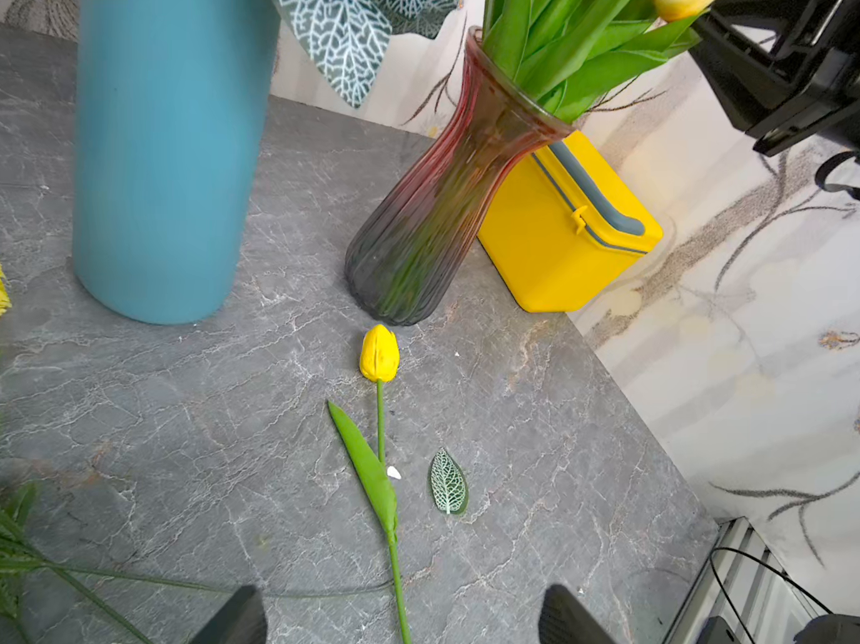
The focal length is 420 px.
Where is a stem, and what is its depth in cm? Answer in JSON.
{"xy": [406, 636], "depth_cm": 26.0}
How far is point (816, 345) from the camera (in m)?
0.498
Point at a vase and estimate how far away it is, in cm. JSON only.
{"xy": [406, 253], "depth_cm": 35.7}
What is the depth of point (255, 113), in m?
0.213
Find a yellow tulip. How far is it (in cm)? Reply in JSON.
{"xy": [381, 350], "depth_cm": 34.7}
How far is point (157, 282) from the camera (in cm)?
25.6
